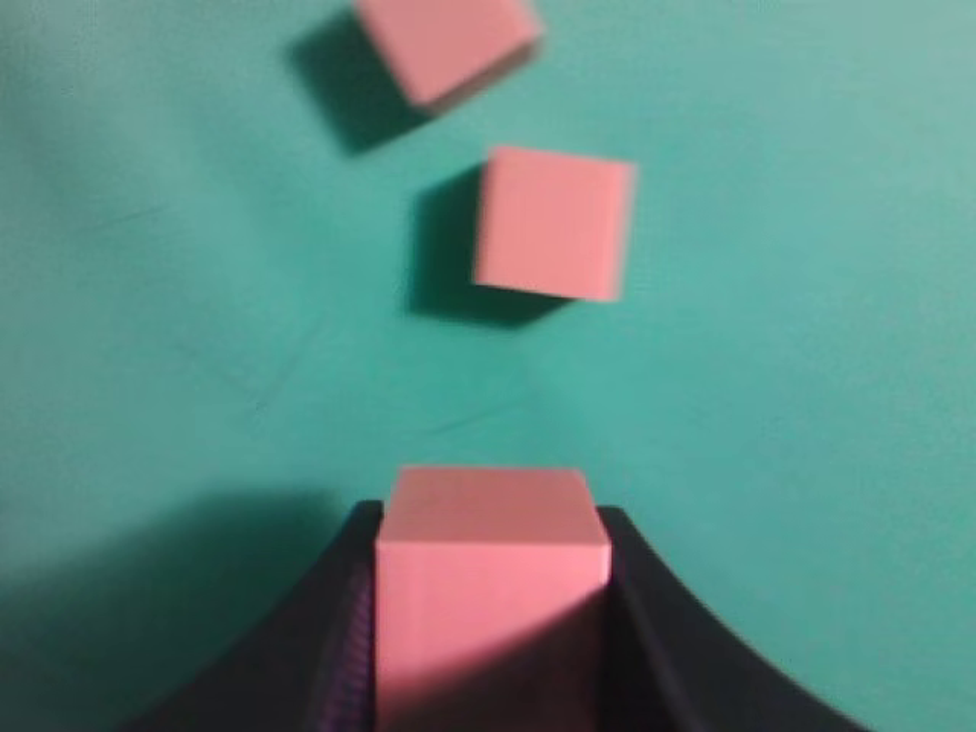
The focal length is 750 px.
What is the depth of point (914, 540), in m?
0.20
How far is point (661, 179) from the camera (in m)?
0.19
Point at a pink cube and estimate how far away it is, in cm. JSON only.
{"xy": [493, 555], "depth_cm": 9.3}
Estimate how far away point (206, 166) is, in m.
0.19
